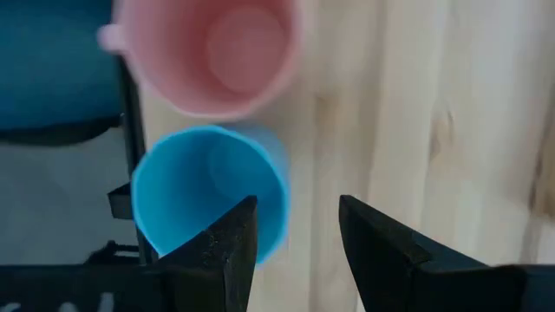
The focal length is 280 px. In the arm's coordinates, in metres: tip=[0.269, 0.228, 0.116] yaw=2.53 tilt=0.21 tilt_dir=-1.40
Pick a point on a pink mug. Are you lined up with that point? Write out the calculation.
Pink mug: at (209, 50)
Where the gripper would land: (311, 150)
Error right in the image ≈ -0.080 m
Error up in the image ≈ 0.078 m
Image right, in the arm's axes = (cos(yaw), sin(yaw)) = (cos(2.53), sin(2.53)) = (-0.819, 0.574)
Image up, in the arm's axes = (-sin(yaw), cos(yaw)) = (-0.574, -0.819)
Move = error right × image right + error up × image up = -0.080 × (-0.819, 0.574) + 0.078 × (-0.574, -0.819) = (0.021, -0.110) m
Target = tip + move = (0.269, 0.228) + (0.021, -0.110) = (0.290, 0.118) m
Length of the move = √(0.021² + (-0.110)²) = 0.112 m
Lined up (within 0.02 m)? 0.112 ≥ 0.02, so no
